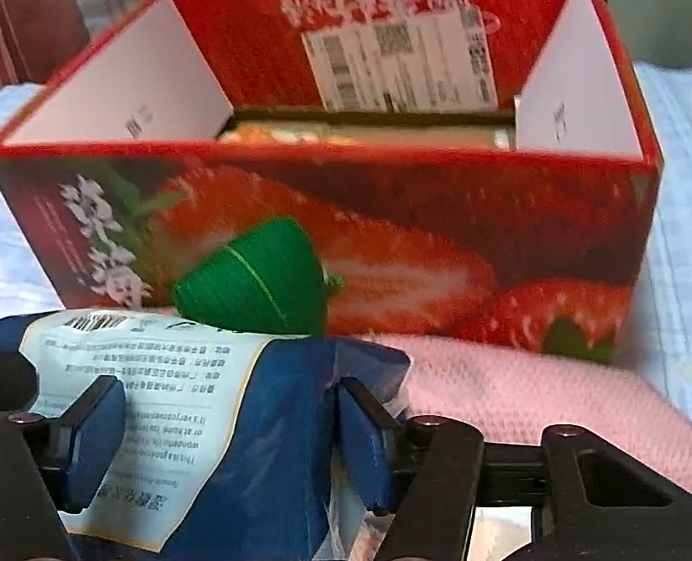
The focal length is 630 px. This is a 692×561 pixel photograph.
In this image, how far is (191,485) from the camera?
0.406 ft

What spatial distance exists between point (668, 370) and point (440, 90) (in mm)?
247

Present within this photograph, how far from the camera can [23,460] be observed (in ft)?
0.248

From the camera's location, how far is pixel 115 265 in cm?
30.2

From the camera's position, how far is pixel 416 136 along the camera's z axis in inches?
17.31

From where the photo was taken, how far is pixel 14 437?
0.269 ft

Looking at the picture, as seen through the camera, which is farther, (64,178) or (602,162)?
(64,178)

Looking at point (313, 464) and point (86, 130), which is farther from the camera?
point (86, 130)

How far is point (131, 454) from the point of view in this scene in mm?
129

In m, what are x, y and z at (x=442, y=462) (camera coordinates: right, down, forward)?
(0.014, 0.025, 0.085)

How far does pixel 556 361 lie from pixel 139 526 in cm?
18.6

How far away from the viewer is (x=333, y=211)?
0.790 ft

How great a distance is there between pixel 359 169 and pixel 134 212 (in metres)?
0.110

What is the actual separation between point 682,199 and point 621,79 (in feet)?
0.509

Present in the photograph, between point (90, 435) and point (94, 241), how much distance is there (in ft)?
0.684

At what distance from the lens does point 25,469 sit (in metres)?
0.073

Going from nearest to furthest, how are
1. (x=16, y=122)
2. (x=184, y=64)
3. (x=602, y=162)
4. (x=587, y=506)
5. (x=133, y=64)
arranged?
(x=587, y=506) → (x=602, y=162) → (x=16, y=122) → (x=133, y=64) → (x=184, y=64)

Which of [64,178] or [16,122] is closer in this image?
[64,178]

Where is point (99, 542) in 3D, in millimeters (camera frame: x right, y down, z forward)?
(-52, 59, 122)

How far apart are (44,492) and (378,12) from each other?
0.392 metres

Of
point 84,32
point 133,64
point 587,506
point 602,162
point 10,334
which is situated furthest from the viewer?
point 84,32

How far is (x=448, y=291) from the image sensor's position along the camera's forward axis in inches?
10.14

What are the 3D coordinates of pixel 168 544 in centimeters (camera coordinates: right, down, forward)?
(-3.5, 5.6, 12.0)
